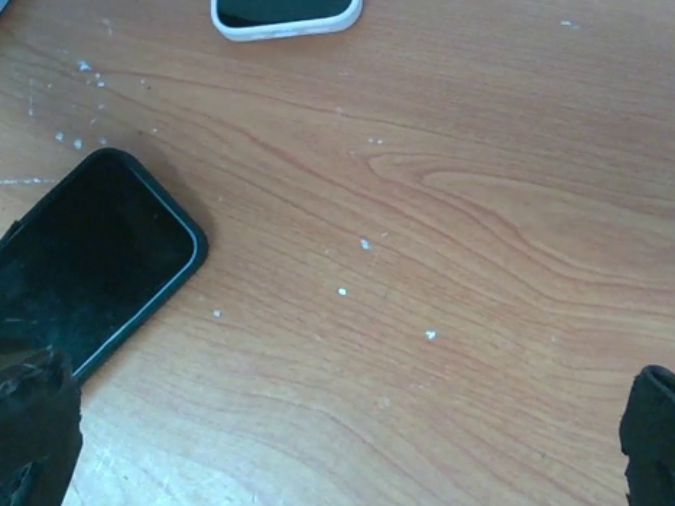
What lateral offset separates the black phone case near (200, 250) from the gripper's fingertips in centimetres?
left: 7.0cm
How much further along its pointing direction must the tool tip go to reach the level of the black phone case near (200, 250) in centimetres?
~14.3cm
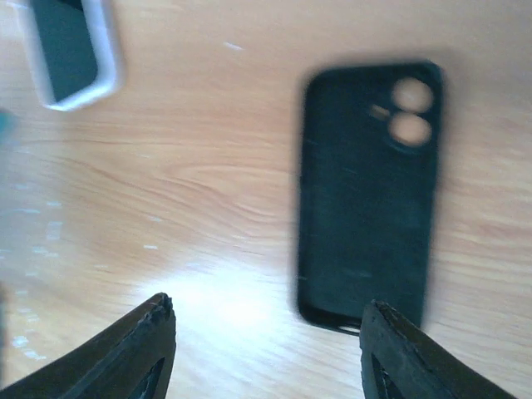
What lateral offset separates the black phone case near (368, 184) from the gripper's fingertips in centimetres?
right: 5.6cm
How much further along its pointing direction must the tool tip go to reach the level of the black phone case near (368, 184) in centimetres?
~9.9cm
